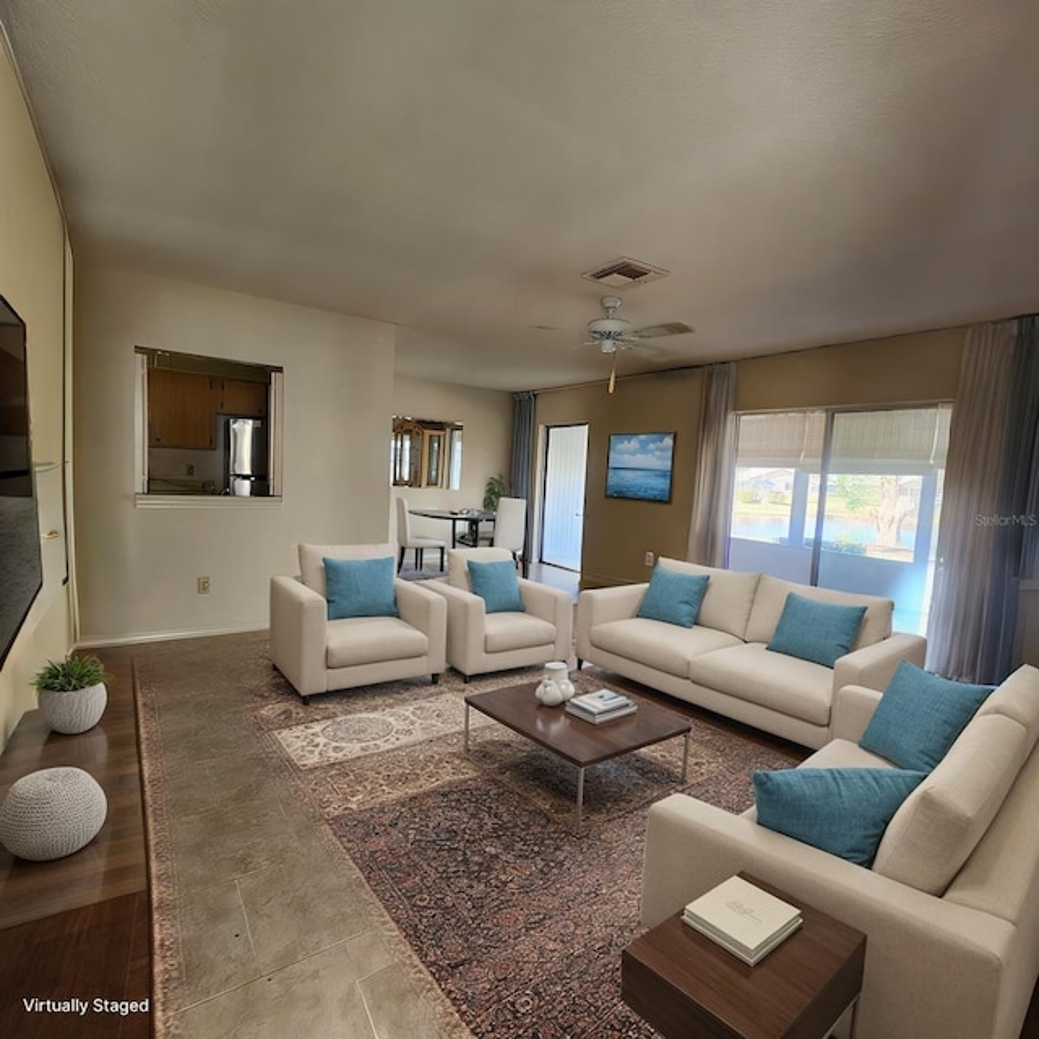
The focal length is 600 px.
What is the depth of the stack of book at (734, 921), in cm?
127.4
